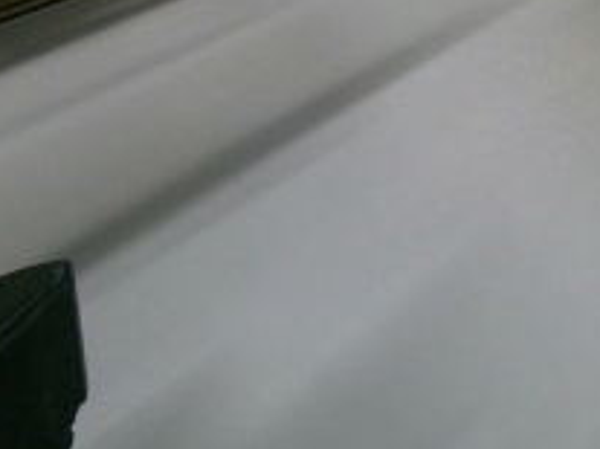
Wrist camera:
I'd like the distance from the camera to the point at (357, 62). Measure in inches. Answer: 7.7 inches
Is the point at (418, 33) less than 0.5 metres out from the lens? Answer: Yes
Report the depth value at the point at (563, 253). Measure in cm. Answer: 15.9 centimetres
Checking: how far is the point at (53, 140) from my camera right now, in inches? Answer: 6.5 inches
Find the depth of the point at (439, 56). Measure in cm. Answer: 20.2 centimetres
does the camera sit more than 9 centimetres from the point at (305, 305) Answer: Yes
